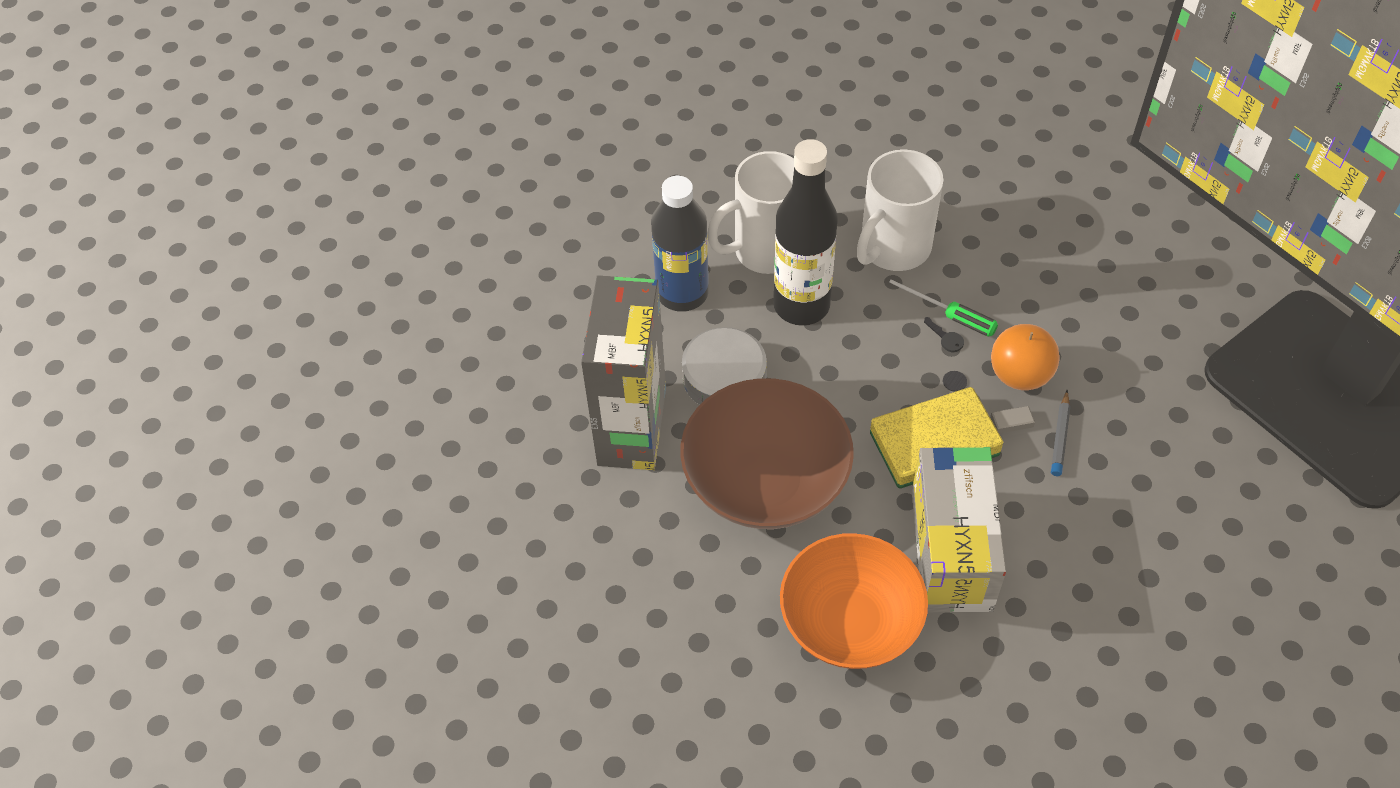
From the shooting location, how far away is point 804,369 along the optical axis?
4.978 ft

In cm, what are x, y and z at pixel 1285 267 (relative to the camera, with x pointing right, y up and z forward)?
(62.1, 13.4, 157.6)

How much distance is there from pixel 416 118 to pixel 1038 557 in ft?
2.845

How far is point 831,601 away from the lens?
136.8 centimetres

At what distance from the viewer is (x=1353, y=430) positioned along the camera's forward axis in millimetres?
1451

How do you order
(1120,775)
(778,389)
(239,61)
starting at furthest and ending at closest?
(239,61)
(778,389)
(1120,775)

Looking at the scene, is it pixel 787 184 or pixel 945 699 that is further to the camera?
pixel 787 184

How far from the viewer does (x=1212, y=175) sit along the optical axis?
1.445 metres

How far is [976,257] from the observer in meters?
1.593

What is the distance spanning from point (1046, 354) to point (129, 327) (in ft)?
3.108

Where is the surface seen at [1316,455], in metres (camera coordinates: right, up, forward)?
(0.596, -0.059, 1.436)

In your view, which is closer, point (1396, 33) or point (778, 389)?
point (1396, 33)

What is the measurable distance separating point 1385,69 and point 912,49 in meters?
0.650

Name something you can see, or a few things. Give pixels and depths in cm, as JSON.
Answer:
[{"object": "box", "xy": [958, 529], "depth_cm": 131.9}, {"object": "bowl", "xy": [853, 601], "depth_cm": 136.8}]

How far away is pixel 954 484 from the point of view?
1.344 meters

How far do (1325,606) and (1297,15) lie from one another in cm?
52.9

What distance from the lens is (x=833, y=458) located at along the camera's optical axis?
56.19 inches

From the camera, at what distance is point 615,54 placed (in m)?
1.776
